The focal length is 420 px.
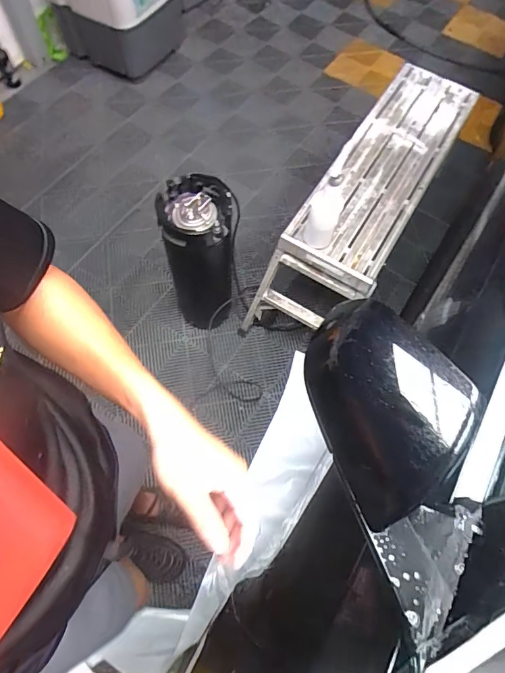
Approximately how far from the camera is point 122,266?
187.2 cm

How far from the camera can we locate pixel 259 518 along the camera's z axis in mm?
1397

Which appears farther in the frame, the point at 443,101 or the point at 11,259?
the point at 443,101

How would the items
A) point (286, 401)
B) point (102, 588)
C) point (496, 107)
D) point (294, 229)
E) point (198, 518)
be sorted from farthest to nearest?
point (496, 107) > point (286, 401) > point (294, 229) > point (102, 588) > point (198, 518)

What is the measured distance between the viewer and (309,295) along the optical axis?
174.0cm

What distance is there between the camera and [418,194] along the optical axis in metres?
1.310

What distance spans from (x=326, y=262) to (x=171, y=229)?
45.5 cm

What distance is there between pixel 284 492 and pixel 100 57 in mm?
2313

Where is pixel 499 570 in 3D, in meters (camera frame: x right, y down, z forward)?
(0.235, 0.222, 0.395)

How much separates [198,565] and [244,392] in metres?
0.592

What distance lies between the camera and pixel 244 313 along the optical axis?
5.325ft

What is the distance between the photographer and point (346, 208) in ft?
4.169

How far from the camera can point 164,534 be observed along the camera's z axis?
136.9cm

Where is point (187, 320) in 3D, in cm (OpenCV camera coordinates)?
(-25.6, -6.4, 163.0)

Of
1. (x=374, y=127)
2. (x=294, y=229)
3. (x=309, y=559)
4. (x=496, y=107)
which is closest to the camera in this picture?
(x=309, y=559)

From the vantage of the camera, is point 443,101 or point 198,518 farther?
point 443,101

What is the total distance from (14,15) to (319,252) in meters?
1.769

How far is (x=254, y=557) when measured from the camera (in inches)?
51.47

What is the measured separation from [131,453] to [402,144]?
1.279 metres

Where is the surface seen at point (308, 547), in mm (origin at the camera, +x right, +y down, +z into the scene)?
(113, 429, 845)

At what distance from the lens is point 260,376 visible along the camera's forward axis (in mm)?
1600

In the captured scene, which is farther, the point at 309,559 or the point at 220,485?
the point at 309,559

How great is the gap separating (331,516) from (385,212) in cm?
88.6
